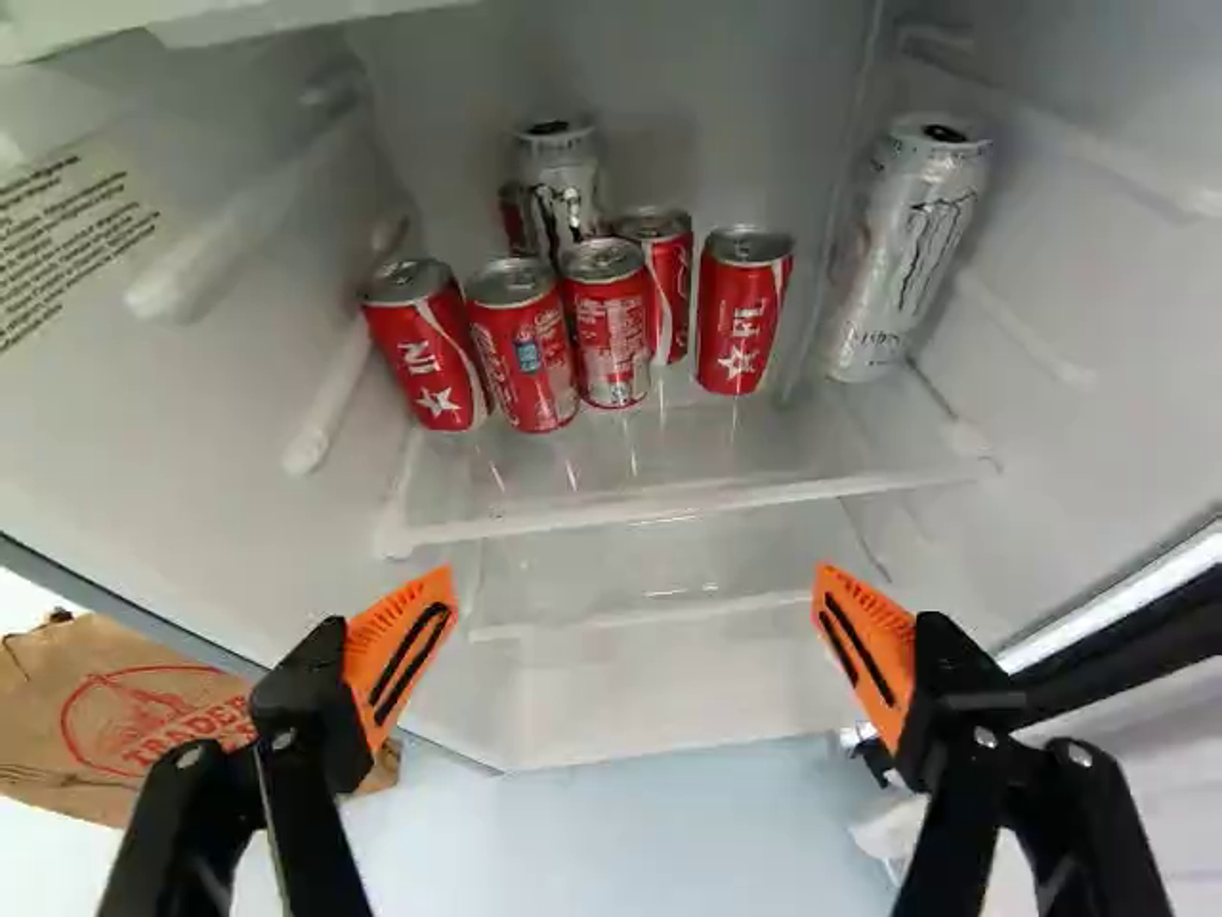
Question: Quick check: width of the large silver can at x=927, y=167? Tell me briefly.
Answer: Somewhere near 0.066 m.

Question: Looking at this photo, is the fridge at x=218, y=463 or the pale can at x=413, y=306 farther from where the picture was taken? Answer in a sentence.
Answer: The pale can is more distant.

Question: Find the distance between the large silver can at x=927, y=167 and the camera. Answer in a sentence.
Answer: It's about 0.234 m away.

